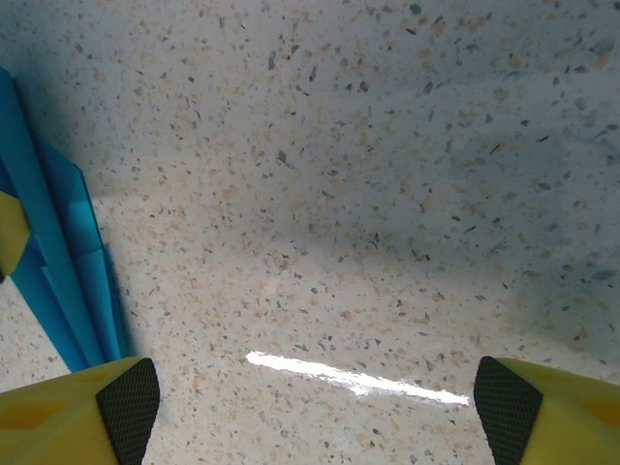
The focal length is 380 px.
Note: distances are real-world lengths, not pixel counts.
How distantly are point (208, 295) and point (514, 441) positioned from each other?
0.375 feet

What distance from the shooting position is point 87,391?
0.071m

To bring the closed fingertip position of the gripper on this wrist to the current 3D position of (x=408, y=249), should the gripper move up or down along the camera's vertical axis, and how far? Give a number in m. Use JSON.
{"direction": "up", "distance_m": 0.031}

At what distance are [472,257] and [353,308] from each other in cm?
4.1

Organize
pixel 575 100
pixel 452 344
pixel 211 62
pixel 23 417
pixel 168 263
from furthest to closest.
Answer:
pixel 168 263 → pixel 211 62 → pixel 452 344 → pixel 575 100 → pixel 23 417

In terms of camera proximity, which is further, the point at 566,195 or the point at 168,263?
the point at 168,263

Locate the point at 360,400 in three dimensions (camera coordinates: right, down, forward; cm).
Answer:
(1.7, 5.7, 13.1)

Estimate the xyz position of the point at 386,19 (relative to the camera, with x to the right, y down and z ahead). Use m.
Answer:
(0.022, -0.063, 0.110)

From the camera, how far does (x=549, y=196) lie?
9.9cm

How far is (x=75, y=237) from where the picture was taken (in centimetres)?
18.0

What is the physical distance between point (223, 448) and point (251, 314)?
6.5cm

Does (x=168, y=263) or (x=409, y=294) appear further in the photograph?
(x=168, y=263)

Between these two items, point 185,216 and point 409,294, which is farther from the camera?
point 185,216

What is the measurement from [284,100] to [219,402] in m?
0.124

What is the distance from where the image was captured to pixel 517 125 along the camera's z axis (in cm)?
10.0

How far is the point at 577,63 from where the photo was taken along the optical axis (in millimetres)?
93

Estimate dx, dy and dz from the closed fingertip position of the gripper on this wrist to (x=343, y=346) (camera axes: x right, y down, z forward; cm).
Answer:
(1.0, 0.3, 3.8)

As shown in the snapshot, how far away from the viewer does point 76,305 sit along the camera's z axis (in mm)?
174

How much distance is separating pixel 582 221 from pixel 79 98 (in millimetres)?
197

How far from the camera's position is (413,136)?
112mm

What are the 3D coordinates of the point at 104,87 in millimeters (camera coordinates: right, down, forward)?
(-89, -64, 161)

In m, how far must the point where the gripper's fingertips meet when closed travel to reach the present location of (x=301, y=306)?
0.044

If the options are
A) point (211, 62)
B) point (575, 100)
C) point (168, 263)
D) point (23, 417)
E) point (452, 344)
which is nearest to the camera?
point (23, 417)

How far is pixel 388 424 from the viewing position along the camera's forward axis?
0.420ft

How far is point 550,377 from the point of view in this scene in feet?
0.251

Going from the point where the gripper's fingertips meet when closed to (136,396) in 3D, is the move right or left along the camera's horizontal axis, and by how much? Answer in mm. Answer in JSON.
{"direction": "left", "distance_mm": 40}
